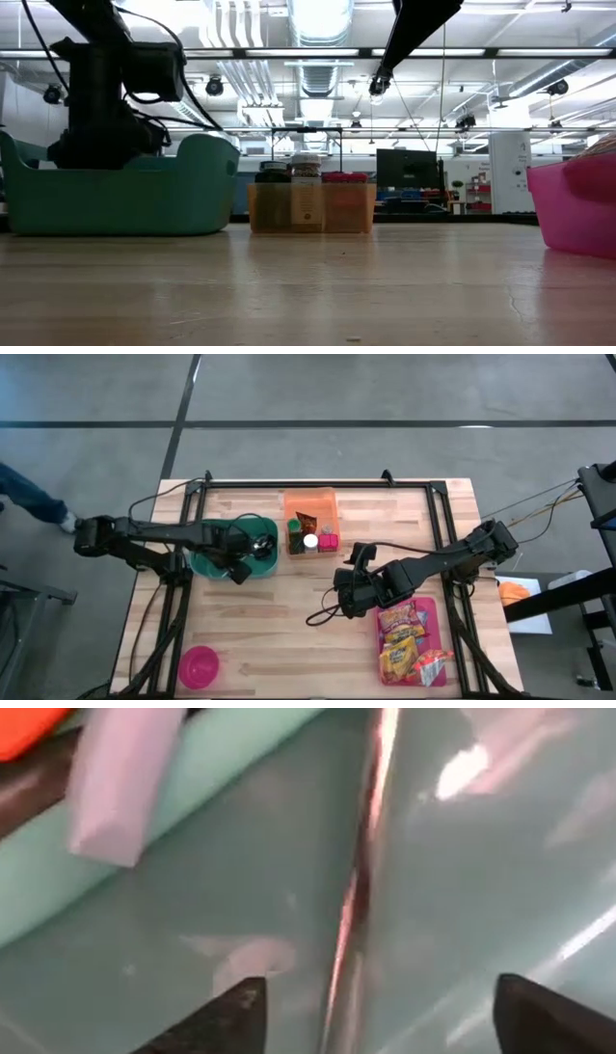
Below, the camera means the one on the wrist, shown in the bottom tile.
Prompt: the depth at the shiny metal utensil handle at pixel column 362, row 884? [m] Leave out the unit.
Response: 0.128

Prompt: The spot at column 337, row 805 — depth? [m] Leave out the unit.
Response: 0.127

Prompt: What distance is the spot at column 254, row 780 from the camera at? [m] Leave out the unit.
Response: 0.126

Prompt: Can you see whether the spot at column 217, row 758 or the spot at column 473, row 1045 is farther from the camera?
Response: spot at column 473, row 1045

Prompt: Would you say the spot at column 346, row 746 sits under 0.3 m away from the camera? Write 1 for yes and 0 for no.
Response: 1

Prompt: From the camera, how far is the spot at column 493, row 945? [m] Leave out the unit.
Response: 0.134

